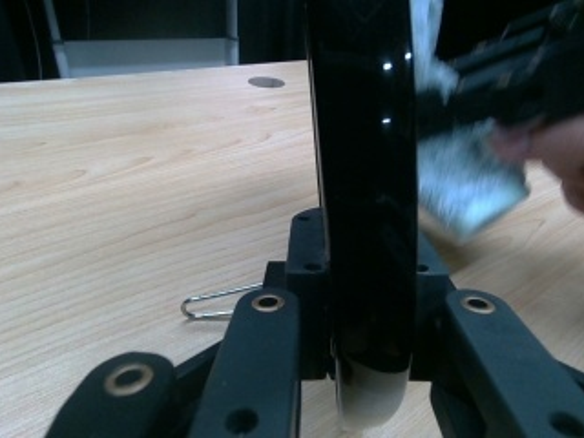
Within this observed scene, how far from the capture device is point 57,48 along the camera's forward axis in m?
1.547

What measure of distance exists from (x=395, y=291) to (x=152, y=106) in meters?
0.418

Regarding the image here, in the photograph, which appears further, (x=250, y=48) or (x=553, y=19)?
(x=250, y=48)

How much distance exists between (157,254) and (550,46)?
0.220 m

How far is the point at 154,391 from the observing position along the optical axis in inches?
2.17

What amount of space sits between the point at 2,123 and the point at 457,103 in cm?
38.4

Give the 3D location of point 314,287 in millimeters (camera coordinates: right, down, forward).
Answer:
(5, 14, 81)

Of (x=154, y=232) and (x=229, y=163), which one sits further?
(x=229, y=163)

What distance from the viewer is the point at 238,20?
1.844 m

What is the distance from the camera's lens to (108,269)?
0.741 feet

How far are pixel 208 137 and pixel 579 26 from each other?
296 millimetres

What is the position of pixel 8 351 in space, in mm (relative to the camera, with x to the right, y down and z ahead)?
(-125, 59, 180)

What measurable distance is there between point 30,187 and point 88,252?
0.091 metres

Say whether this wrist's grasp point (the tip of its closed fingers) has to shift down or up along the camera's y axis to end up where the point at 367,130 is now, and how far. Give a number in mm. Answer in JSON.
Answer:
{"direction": "up", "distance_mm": 21}

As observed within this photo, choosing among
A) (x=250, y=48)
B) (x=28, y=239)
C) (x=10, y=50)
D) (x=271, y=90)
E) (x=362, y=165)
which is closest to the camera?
(x=362, y=165)

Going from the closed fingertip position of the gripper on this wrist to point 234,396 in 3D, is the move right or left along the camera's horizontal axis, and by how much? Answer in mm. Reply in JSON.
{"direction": "left", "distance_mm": 23}

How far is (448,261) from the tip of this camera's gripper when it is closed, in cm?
16.6

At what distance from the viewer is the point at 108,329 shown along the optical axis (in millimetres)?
193

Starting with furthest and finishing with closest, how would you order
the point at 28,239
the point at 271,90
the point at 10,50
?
the point at 10,50 → the point at 271,90 → the point at 28,239

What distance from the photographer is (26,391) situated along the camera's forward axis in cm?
16.6

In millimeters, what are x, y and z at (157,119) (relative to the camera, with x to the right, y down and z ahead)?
(-133, -99, 402)

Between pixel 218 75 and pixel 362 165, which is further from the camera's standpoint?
pixel 218 75

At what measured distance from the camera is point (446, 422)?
0.238ft

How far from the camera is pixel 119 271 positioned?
225mm

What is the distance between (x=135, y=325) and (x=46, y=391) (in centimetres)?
4.3

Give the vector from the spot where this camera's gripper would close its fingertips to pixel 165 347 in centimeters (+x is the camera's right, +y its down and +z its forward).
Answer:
(-7.4, 5.2, 7.4)

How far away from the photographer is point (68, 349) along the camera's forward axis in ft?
0.599
